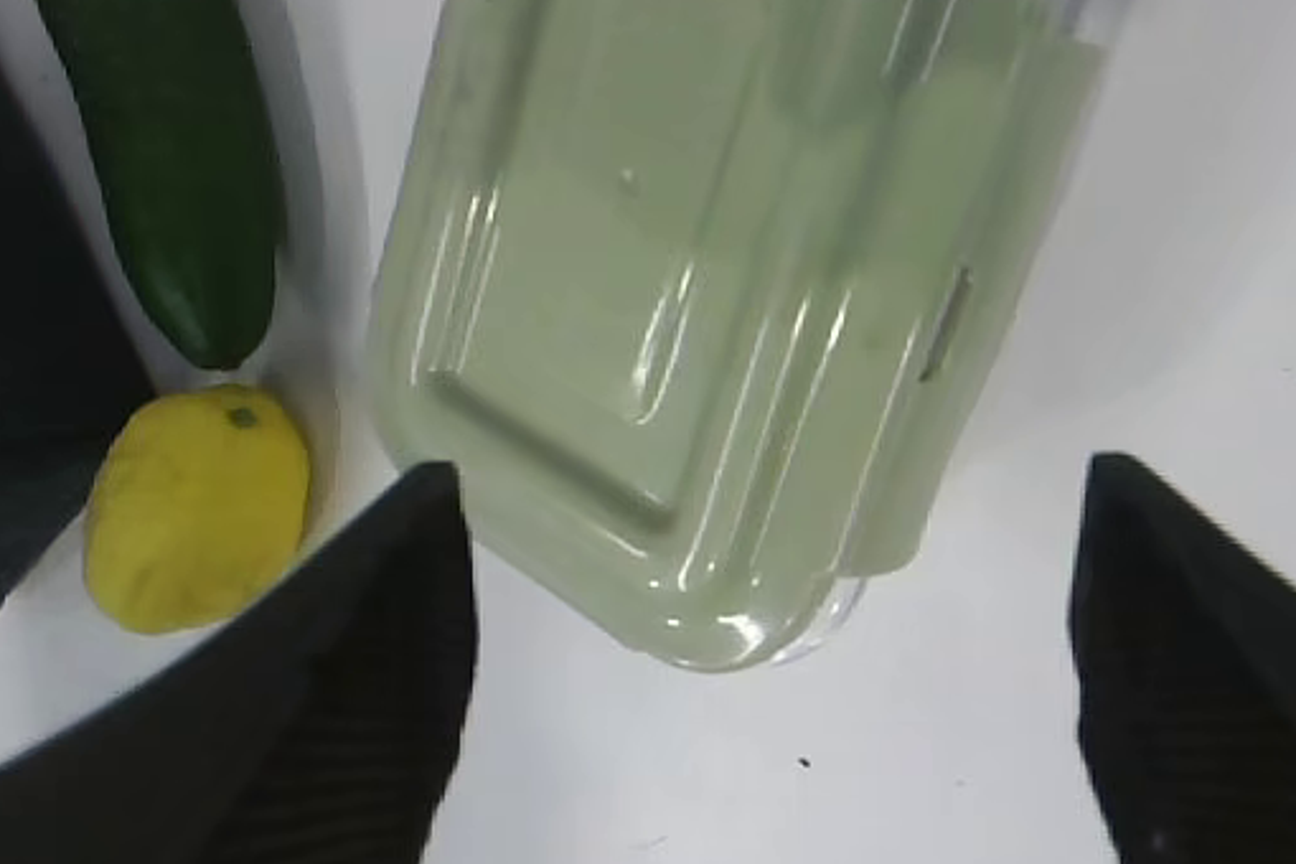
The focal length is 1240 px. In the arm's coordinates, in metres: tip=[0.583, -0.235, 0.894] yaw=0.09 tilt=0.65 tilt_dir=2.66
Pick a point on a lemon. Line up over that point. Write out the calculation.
Lemon: at (196, 517)
Going straight down, the gripper lands at: (1096, 380)
Gap right in the image ~ -0.197 m
Gap up in the image ~ -0.043 m
Image right, in the arm's axes = (cos(yaw), sin(yaw)) = (cos(0.09), sin(0.09)) = (0.996, 0.090)
Image up, in the arm's axes = (-sin(yaw), cos(yaw)) = (-0.090, 0.996)
Move = gap right * image right + gap up * image up = -0.197 * (0.996, 0.090) + (-0.043) * (-0.090, 0.996) = (-0.192, -0.061) m
Target = tip + move = (0.583, -0.235) + (-0.192, -0.061) = (0.391, -0.296) m
Distance to move = sqrt((-0.192)**2 + (-0.061)**2) = 0.201 m
Already lined up (within 0.02 m)? 0.201 >= 0.02, so no
